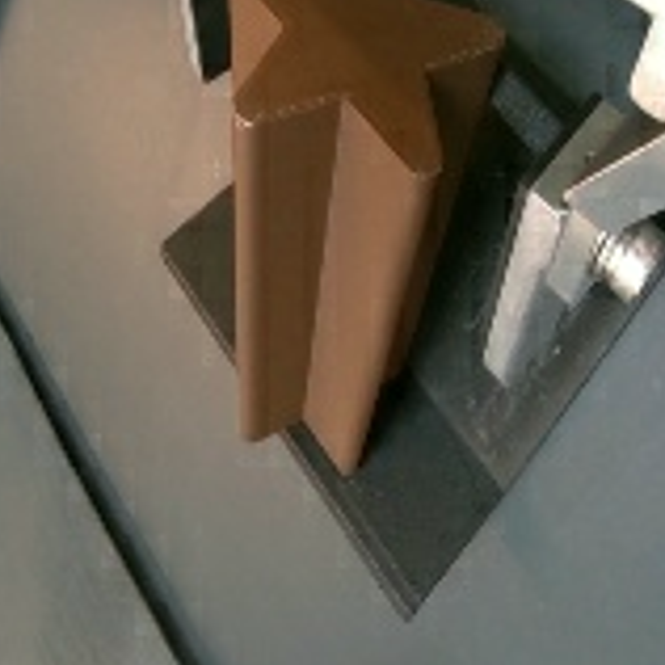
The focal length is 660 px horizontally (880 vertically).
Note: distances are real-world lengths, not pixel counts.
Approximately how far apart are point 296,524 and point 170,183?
0.114 metres

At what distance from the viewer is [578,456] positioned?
0.627 ft

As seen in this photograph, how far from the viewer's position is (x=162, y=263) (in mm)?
274

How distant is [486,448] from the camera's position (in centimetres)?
19.8

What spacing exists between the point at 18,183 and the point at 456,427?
0.790 feet

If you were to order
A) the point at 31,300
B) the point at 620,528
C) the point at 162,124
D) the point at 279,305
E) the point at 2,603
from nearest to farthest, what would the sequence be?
the point at 279,305
the point at 620,528
the point at 162,124
the point at 2,603
the point at 31,300

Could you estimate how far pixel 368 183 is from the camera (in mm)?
117

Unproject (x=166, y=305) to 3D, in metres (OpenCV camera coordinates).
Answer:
(-0.070, -0.009, 0.275)

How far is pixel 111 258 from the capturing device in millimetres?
290

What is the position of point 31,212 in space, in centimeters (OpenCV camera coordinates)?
(-14.8, -4.4, 31.9)

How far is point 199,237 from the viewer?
22.2cm

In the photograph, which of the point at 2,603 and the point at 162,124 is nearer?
the point at 162,124

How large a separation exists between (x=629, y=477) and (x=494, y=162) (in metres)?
0.076

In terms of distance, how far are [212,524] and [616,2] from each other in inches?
8.06

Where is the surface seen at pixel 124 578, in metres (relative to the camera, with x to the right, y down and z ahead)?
(-0.092, 0.081, 0.291)

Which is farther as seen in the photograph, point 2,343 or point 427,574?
point 2,343

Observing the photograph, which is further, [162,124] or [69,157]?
[69,157]

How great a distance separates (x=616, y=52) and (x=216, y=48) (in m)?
0.106

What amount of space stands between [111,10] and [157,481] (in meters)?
0.154

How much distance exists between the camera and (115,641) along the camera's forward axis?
0.928 feet

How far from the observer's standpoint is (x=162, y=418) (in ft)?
0.933

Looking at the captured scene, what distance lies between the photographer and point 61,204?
1.003ft

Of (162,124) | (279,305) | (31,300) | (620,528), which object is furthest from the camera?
(31,300)
